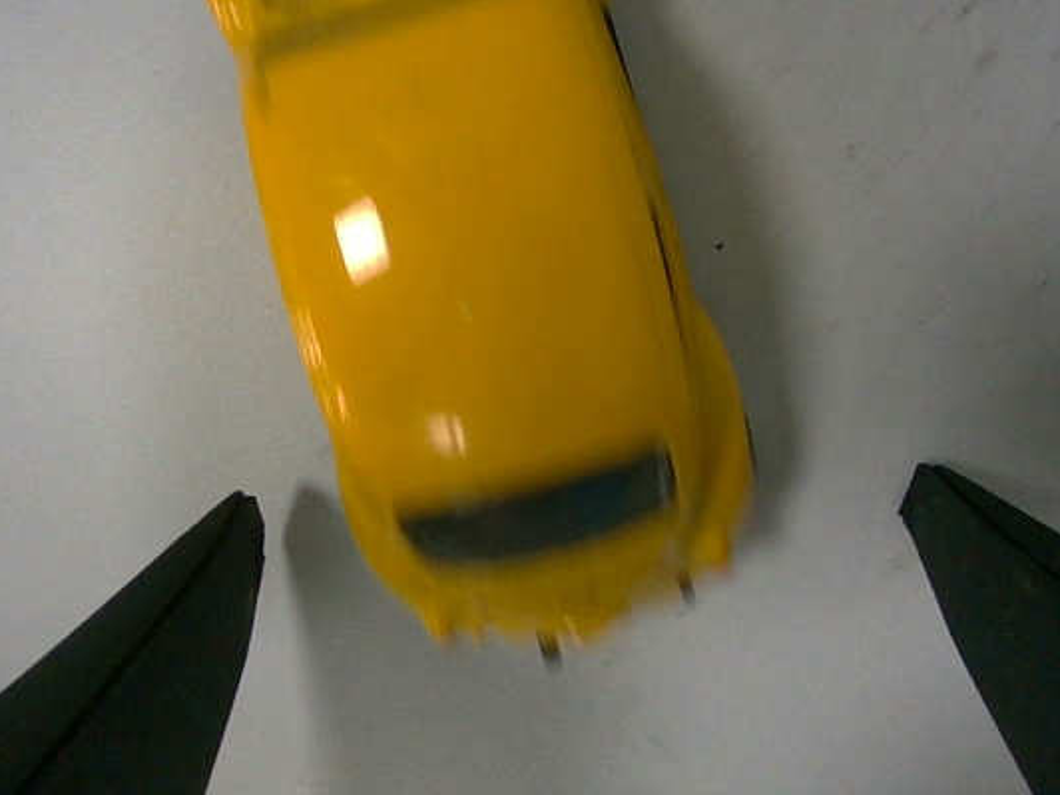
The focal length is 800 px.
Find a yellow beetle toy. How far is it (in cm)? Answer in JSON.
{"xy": [447, 218], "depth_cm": 7.2}
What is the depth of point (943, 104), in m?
0.10
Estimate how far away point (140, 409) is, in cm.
10.8
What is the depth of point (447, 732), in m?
0.11
